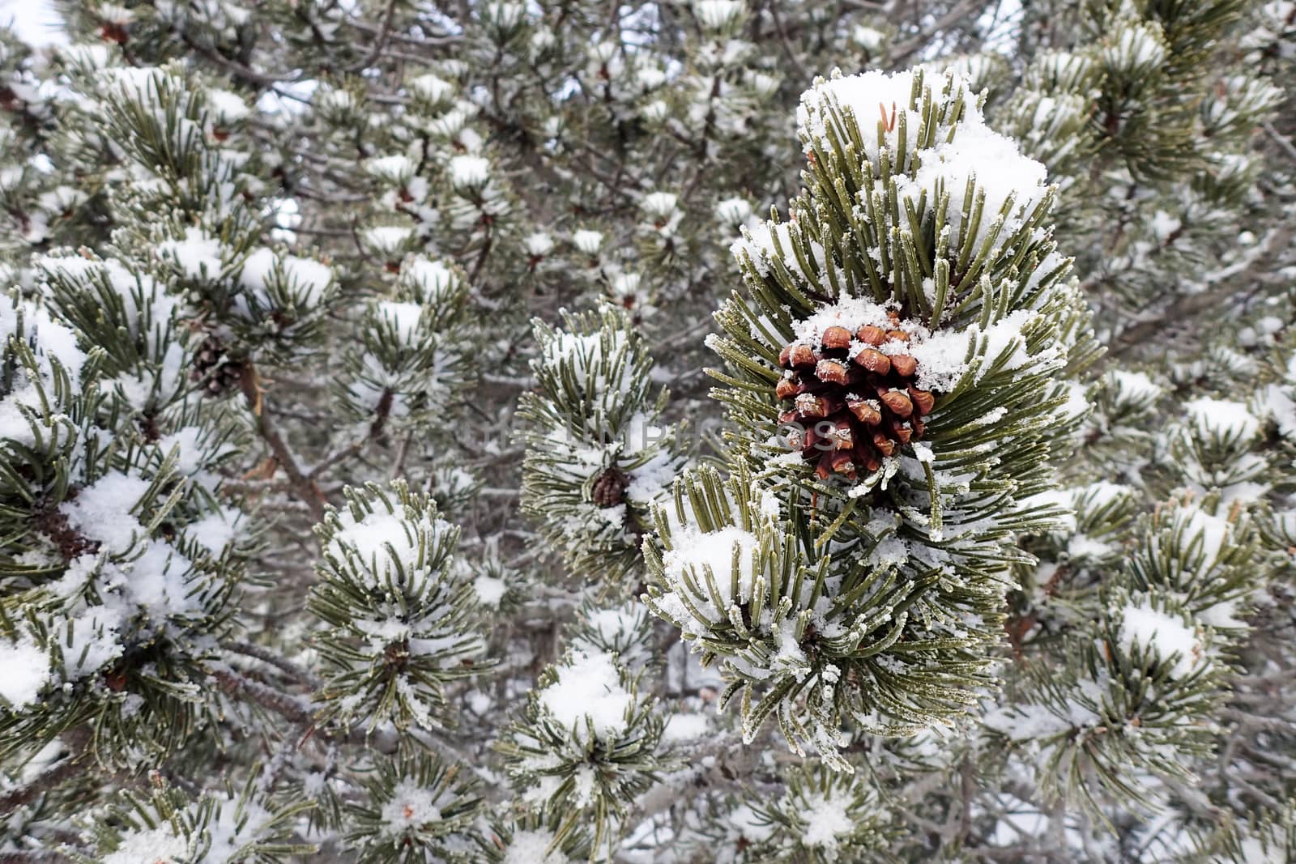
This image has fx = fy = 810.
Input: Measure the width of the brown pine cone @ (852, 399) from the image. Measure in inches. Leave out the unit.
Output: 2.0
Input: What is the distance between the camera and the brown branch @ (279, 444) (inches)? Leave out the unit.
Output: 22.1
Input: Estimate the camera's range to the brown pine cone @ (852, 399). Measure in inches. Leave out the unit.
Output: 10.0
